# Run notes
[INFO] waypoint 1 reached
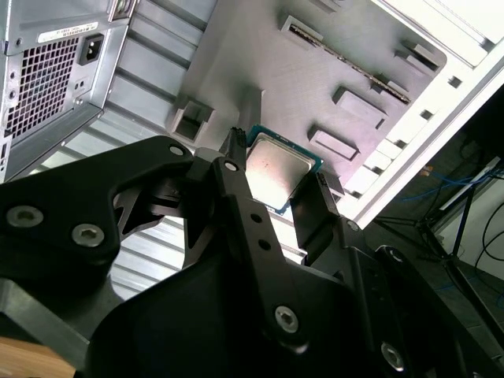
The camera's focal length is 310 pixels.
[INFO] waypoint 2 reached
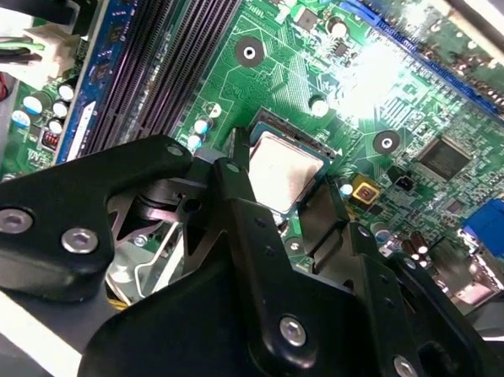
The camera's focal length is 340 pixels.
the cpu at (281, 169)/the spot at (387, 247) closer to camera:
the cpu at (281, 169)
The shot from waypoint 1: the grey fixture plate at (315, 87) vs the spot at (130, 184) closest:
the spot at (130, 184)
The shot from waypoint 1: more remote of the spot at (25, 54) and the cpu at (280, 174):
the spot at (25, 54)
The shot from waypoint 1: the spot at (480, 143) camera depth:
1166 mm
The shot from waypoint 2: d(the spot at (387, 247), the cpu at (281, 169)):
86 mm
